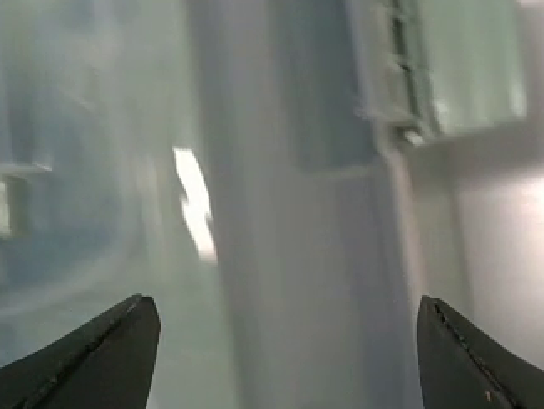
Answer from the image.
In this image, the depth of the point at (228,305) is roughly 19.6 centimetres.
In the depth comparison of the point at (52,247) and the point at (230,372), the closer one is the point at (230,372).
Of the point at (9,37) and the point at (235,361), the one nearer the lens is the point at (235,361).
From the viewpoint of this photo, the point at (25,193) is 23.2 centimetres away.
By my estimate, the point at (79,61) is 22.6 centimetres from the camera.
In the real scene, the point at (79,61) and the point at (25,193) are separated by 4.9 centimetres, point to point.
